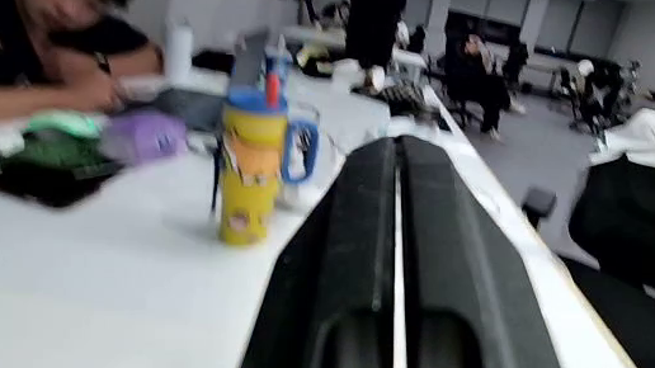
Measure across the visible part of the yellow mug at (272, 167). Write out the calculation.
Physical size ≈ 12.6 cm
Opposite edges: (223, 165), (313, 169)
Size in the image = √((313 - 223)² + (169 - 165)²) = 90 px
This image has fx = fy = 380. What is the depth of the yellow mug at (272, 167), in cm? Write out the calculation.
Depth = focal length · physical size / size in the image = 380 · 12.6 / 90 = 53.2 cm
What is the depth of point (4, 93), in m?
0.731
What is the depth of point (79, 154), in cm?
68.2
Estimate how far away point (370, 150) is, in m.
0.086
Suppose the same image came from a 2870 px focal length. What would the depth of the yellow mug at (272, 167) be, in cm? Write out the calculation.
Depth = focal length · physical size / size in the image = 2870 · 12.6 / 90 = 401.8 cm
